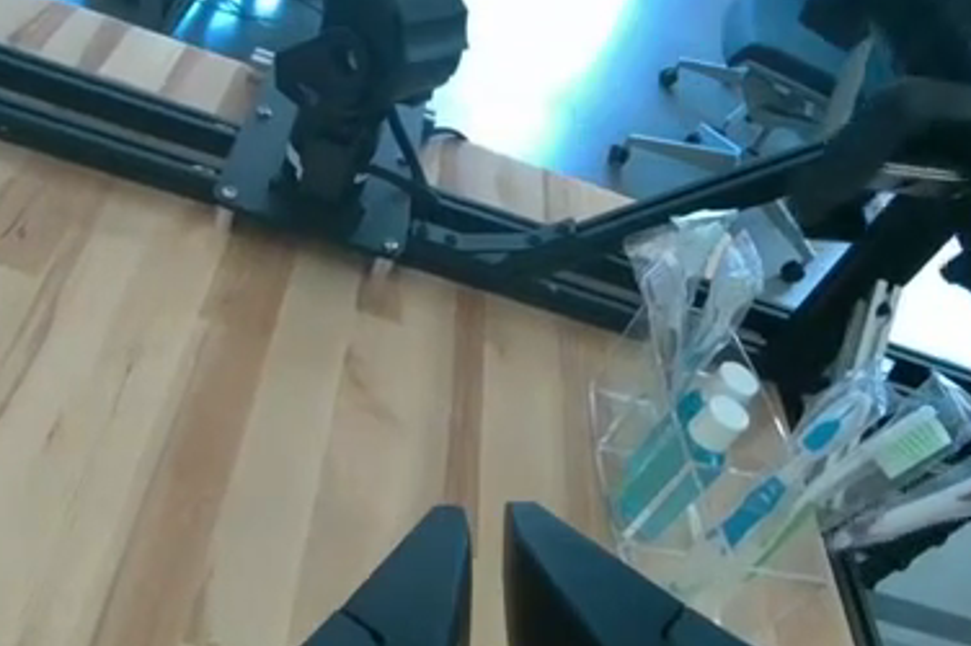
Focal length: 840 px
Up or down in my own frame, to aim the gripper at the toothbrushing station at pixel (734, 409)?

down

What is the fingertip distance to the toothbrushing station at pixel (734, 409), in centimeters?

34.8

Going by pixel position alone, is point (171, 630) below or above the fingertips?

below

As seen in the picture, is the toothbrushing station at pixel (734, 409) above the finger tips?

yes

